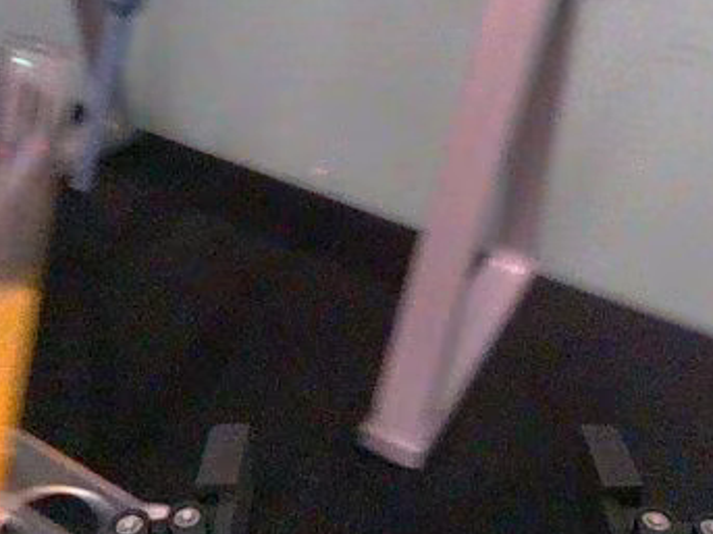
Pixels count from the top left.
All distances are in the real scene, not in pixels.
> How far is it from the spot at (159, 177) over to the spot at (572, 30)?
28.4 centimeters
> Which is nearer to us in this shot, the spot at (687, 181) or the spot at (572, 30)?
The spot at (572, 30)
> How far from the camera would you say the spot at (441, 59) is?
45.0 centimeters
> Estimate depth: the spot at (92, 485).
23.6 centimeters
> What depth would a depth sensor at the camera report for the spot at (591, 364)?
41.4 centimeters
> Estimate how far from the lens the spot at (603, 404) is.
39.0 centimeters
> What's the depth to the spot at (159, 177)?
51.6 centimeters
